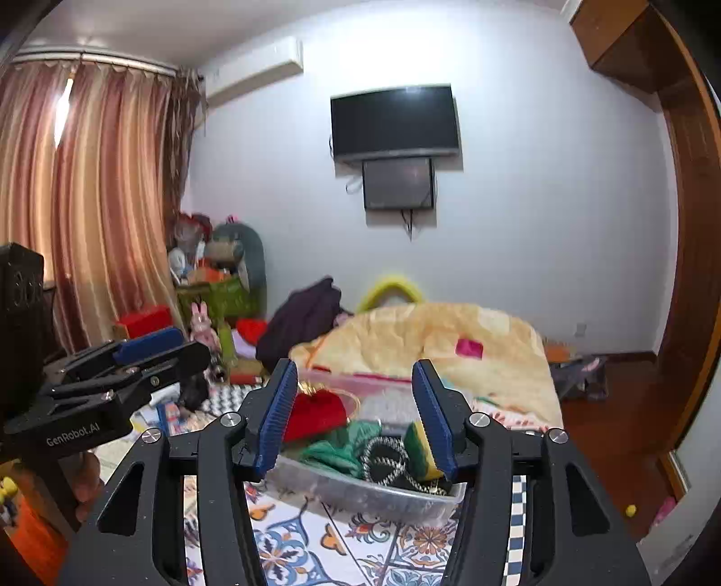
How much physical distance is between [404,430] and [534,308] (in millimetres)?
1518

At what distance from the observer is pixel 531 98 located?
106.7cm

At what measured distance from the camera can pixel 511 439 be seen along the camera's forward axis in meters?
0.064

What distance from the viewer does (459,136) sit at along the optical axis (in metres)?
1.305

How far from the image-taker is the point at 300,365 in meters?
0.794

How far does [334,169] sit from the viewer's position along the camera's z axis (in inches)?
62.68

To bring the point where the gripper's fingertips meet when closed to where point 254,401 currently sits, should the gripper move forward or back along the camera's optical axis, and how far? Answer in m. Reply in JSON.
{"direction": "back", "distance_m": 0.040}

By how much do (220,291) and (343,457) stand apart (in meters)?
1.590

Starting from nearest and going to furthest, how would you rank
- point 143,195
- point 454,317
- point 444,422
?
point 444,422 → point 454,317 → point 143,195

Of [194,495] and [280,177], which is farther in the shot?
[280,177]

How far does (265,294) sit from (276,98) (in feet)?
4.759

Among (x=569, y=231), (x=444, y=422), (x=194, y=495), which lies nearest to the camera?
(x=444, y=422)

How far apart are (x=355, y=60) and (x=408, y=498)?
2.048 meters

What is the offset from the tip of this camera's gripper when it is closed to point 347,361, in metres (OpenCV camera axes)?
(-0.015, 0.145, 0.677)

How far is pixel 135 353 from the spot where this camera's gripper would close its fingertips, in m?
0.164

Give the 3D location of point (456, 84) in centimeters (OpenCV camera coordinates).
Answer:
(61.6, -126.7, 119.6)

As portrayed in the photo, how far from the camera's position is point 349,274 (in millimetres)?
1764

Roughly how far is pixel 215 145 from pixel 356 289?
1.605m

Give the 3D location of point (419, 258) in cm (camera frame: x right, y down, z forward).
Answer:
(39.6, -24.2, 159.7)

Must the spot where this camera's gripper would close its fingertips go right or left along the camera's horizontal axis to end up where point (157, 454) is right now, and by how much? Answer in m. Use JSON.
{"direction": "left", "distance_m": 0.057}

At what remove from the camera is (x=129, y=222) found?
136.4 cm

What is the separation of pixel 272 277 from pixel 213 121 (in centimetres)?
143.0

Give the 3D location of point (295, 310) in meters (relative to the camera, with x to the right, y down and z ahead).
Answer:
(-0.219, 0.044, 1.062)

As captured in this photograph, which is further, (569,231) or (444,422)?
(569,231)

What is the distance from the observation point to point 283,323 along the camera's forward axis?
101.5 centimetres

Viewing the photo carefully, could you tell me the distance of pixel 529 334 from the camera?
769 millimetres

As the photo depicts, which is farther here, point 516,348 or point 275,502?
point 516,348
